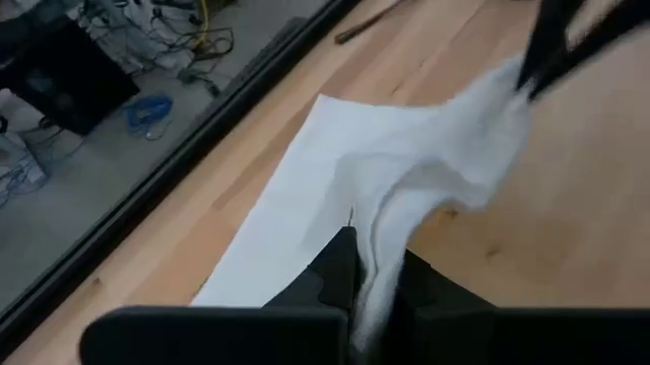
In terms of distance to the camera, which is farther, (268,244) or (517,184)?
(268,244)

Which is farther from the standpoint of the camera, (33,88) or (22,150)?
(22,150)

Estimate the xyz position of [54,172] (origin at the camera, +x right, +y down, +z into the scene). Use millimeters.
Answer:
(-1599, -75, 1903)

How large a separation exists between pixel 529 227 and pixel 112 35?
2600 millimetres

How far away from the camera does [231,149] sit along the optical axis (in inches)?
12.43

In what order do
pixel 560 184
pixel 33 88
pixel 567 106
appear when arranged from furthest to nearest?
pixel 33 88
pixel 567 106
pixel 560 184

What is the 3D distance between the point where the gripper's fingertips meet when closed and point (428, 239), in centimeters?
11.6

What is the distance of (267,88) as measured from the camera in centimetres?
34.7

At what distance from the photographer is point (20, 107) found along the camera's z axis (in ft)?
8.098

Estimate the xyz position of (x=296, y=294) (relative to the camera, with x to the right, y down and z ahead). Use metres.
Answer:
(-0.006, 0.021, 0.062)

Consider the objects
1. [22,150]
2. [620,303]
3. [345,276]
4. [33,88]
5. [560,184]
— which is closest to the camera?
[345,276]

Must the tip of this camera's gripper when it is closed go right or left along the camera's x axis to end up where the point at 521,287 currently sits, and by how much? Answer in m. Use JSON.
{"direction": "right", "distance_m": 0.097}

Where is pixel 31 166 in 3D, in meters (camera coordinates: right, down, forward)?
(-1.788, -0.114, 1.967)

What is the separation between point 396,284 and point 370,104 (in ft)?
0.804

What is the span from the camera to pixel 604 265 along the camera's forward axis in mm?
174

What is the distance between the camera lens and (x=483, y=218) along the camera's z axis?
0.680ft

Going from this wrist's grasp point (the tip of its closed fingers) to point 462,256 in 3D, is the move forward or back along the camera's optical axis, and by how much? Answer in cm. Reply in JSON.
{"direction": "forward", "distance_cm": 8.9}

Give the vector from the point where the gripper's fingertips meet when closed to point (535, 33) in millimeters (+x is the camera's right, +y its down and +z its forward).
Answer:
(84, -88, 37)

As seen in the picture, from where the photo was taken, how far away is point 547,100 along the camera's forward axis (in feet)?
0.792

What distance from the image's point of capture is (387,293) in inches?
2.85

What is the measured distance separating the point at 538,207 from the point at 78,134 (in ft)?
8.303

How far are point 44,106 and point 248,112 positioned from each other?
219.0 cm

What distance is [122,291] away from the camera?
0.260 m

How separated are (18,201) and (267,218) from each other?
2.337m

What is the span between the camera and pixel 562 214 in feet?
0.640

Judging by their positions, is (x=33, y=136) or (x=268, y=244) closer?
(x=268, y=244)

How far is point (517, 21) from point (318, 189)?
0.240m
